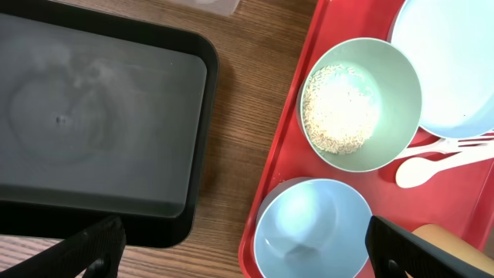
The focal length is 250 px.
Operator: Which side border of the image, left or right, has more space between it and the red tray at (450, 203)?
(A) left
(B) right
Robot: (A)
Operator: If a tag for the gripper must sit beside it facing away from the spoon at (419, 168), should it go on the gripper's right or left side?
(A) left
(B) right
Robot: (A)
